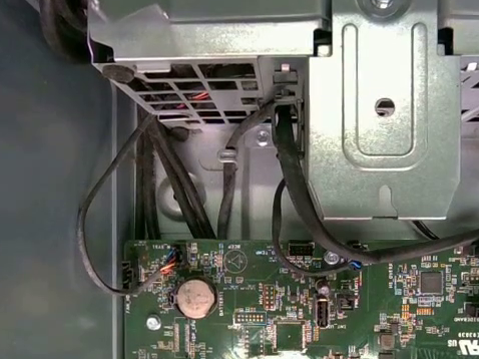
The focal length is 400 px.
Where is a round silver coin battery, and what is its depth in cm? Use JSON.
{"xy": [195, 299], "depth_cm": 20.4}
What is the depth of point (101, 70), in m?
0.139
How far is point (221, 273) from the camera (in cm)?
21.0
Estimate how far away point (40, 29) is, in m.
0.145
